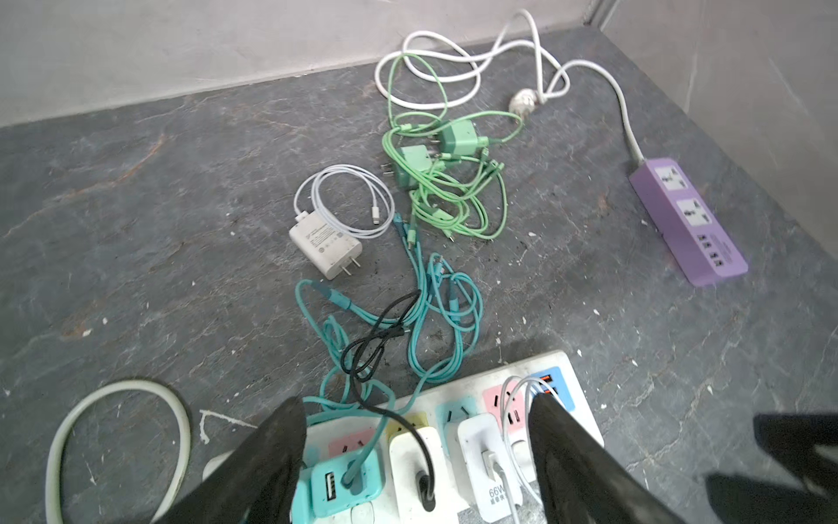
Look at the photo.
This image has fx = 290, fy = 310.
Please indicate whether the gripper jaws are to the right or left of the purple power strip in the image. Answer: Left
Gripper needs to line up with the white charger plug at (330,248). Right or left? Answer: Left
Does forward motion of 100 millimeters put the gripper's fingertips on the far side of the point level with the purple power strip? Answer: No
